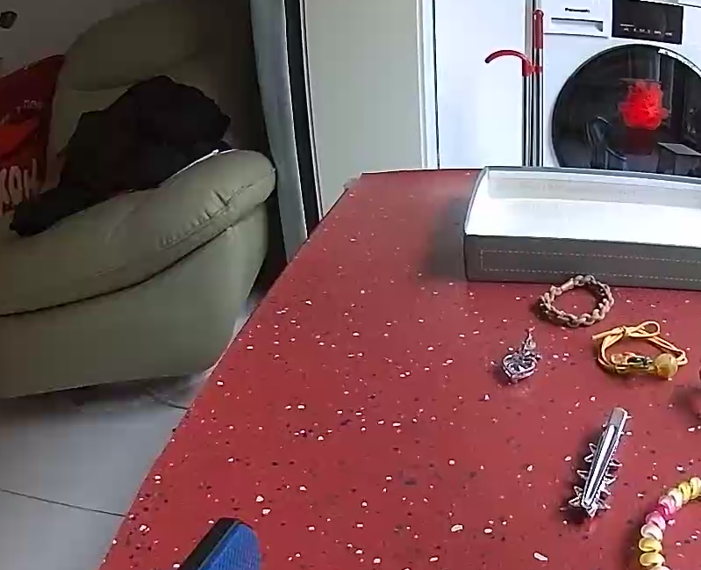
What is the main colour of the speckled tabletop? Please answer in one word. Red
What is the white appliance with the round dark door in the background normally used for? It is normally used for washing clothes.
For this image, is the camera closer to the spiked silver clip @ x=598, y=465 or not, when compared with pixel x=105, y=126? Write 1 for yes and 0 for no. 1
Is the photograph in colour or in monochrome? Colour
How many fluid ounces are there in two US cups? 16 fluid ounces
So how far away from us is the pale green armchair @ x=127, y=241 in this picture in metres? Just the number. 1.029
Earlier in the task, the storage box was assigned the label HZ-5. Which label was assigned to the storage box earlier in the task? HZ-5
